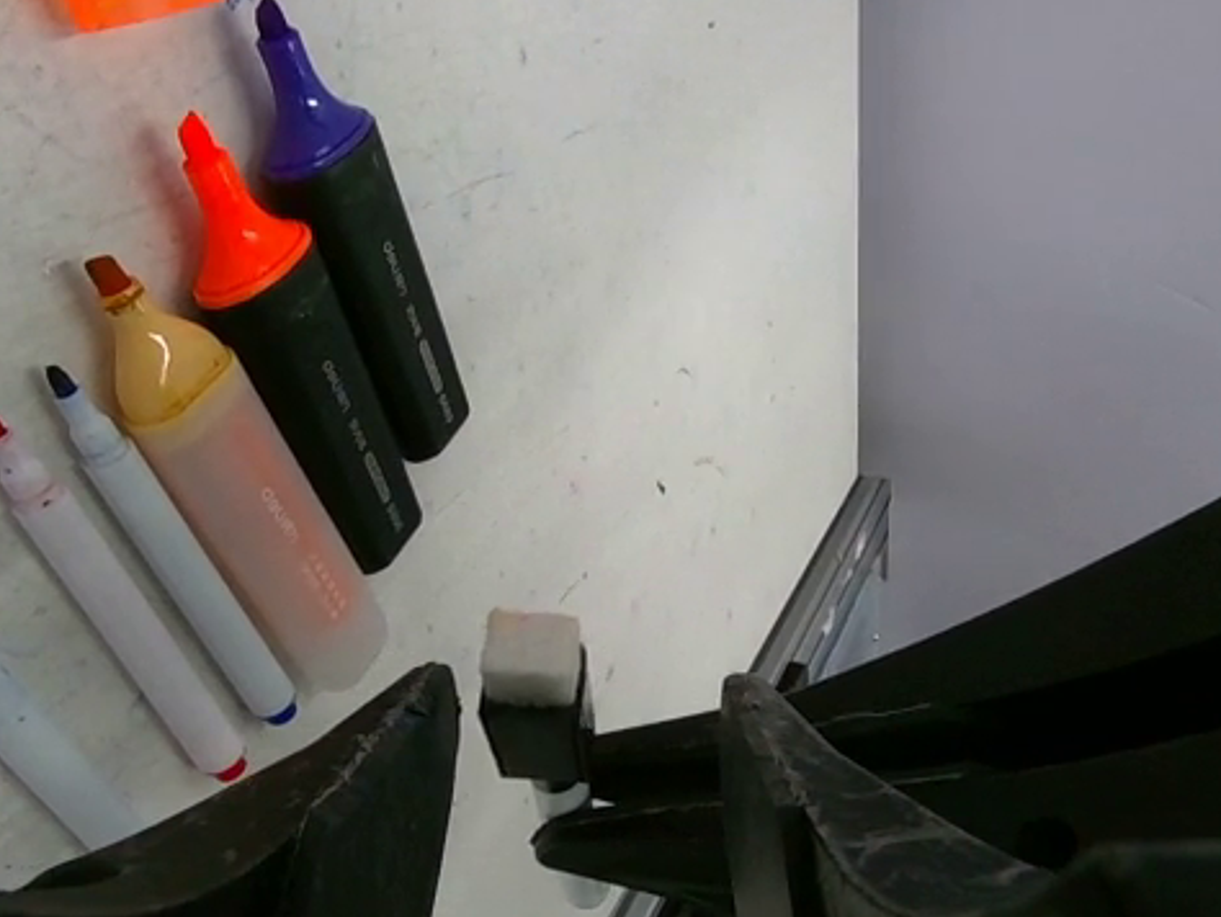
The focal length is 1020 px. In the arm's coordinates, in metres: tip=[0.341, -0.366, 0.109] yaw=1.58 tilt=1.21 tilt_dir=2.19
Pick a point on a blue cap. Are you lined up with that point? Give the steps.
Blue cap: at (318, 130)
Spot straight below the gripper: (166, 608)
Gap right in the picture: about 0.039 m
Gap up in the picture: about 0.084 m
Picture right, in the arm's axes = (cos(yaw), sin(yaw)) = (cos(1.58), sin(1.58)) = (-0.009, 1.000)
Picture up, in the arm's axes = (-sin(yaw), cos(yaw)) = (-1.000, -0.009)
Move = gap right * picture right + gap up * picture up = 0.039 * (-0.009, 1.000) + 0.084 * (-1.000, -0.009) = (-0.084, 0.038) m
Target = tip + move = (0.341, -0.366) + (-0.084, 0.038) = (0.257, -0.328) m
Distance to move = sqrt((-0.084)^2 + 0.038^2) = 0.092 m
Lined up (within 0.02 m)? 0.092 >= 0.02, so no
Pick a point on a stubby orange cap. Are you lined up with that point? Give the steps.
Stubby orange cap: at (256, 245)
Spot straight below the gripper: (166, 608)
Gap right in the picture: about 0.021 m
Gap up in the picture: about 0.063 m
Picture right, in the arm's axes = (cos(yaw), sin(yaw)) = (cos(1.58), sin(1.58)) = (-0.009, 1.000)
Picture up, in the arm's axes = (-sin(yaw), cos(yaw)) = (-1.000, -0.009)
Move = gap right * picture right + gap up * picture up = 0.021 * (-0.009, 1.000) + 0.063 * (-1.000, -0.009) = (-0.063, 0.020) m
Target = tip + move = (0.341, -0.366) + (-0.063, 0.020) = (0.278, -0.346) m
Distance to move = sqrt((-0.063)^2 + 0.020^2) = 0.066 m
Lined up (within 0.02 m)? 0.066 >= 0.02, so no
